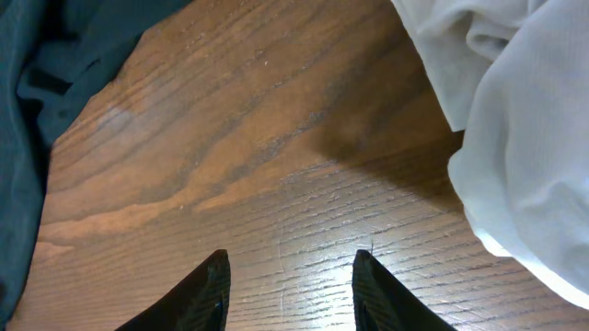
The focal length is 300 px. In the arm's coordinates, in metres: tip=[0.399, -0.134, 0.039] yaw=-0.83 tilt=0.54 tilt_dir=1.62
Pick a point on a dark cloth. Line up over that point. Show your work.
Dark cloth: pixel (68, 38)
Spot straight below the gripper: (336, 229)
Gap right in the picture ≈ -0.192 m
Gap up in the picture ≈ 0.110 m
Picture right, in the arm's axes = (cos(yaw), sin(yaw)) = (cos(-0.83), sin(-0.83)) = (0.675, -0.738)
Picture up, in the arm's axes = (-sin(yaw), cos(yaw)) = (0.738, 0.675)
Move = gap right × picture right + gap up × picture up = -0.192 × (0.675, -0.738) + 0.110 × (0.738, 0.675) = (-0.048, 0.216) m
Target = tip + move = (0.399, -0.134) + (-0.048, 0.216) = (0.351, 0.082) m
Distance to move = √((-0.048)² + 0.216²) = 0.221 m
Lined up before moving (within 0.02 m)? 0.221 ≥ 0.02, so no
